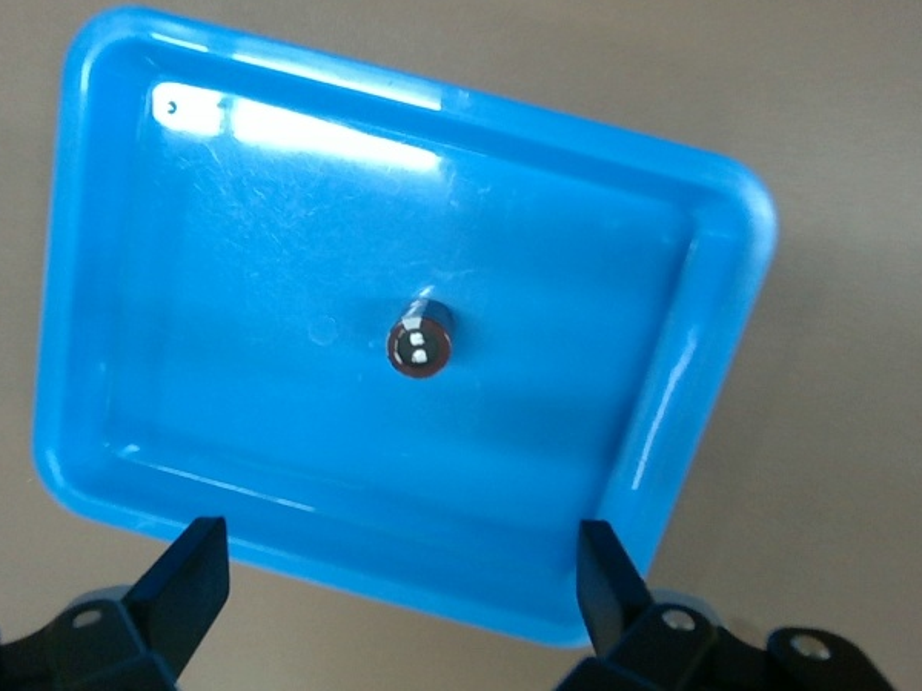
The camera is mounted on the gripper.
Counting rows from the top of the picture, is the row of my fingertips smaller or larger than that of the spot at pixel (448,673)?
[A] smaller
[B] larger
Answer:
[A] smaller
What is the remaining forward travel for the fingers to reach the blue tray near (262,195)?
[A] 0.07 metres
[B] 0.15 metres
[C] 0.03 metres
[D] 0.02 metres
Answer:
[B] 0.15 metres
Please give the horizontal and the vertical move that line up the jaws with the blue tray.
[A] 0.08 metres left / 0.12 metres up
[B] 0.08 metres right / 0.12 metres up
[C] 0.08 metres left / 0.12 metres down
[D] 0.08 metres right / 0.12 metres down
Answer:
[A] 0.08 metres left / 0.12 metres up
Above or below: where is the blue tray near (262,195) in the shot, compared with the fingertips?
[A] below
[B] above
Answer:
[B] above
